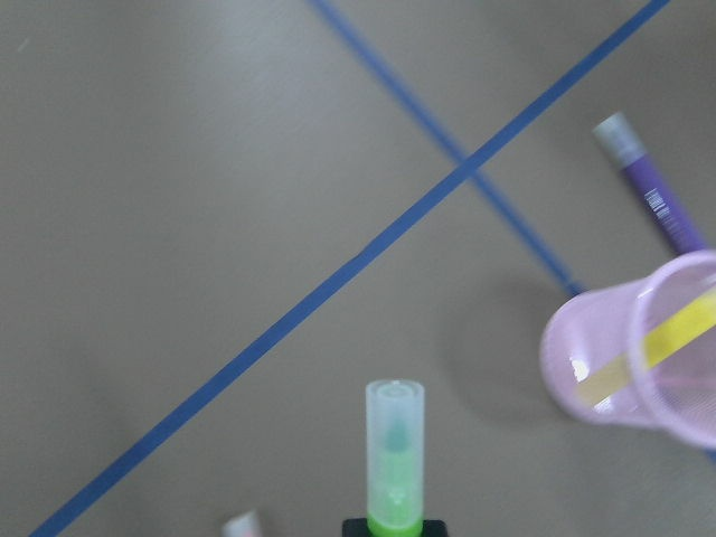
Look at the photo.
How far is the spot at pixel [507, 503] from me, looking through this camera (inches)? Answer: 12.5
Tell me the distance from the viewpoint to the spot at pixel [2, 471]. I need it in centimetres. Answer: 28.9
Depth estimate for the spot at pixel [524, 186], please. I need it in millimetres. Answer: 361
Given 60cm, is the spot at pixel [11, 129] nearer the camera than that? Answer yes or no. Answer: Yes
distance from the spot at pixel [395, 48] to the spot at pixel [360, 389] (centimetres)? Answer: 23.7
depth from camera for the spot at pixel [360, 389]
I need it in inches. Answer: 12.6
